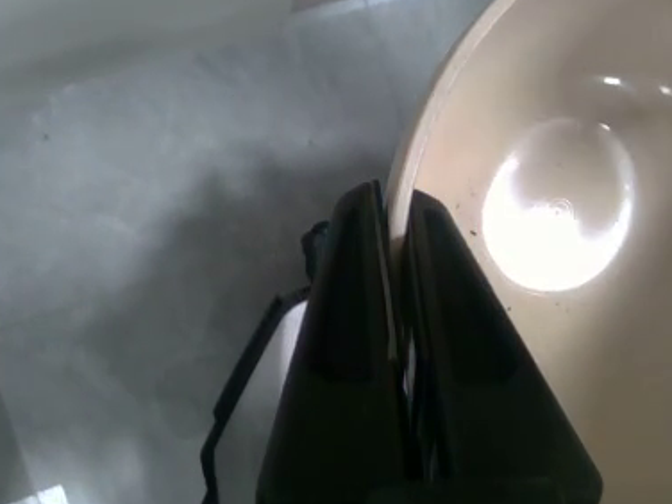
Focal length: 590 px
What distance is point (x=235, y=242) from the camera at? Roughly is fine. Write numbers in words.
seventy-two centimetres
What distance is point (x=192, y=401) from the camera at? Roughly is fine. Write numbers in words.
seventy-two centimetres
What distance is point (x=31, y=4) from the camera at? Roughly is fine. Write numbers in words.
thirty-nine centimetres
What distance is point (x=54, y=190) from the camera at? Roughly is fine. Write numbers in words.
sixty-seven centimetres
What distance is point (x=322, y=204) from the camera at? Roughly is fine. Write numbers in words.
seventy-four centimetres
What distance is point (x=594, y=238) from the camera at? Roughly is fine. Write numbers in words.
eighteen centimetres
